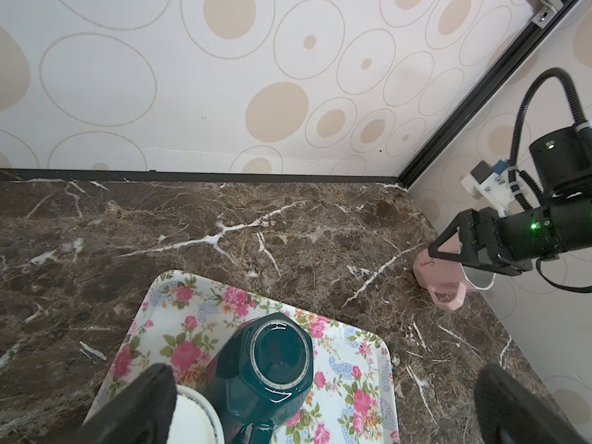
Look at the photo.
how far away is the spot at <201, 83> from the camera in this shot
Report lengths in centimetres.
39.5 centimetres
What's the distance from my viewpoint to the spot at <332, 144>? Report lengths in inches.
23.0 inches
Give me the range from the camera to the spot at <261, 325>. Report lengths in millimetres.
239 millimetres
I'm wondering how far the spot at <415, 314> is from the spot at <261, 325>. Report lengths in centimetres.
33.7 centimetres
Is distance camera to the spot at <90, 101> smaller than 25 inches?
yes
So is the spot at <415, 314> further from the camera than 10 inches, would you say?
yes
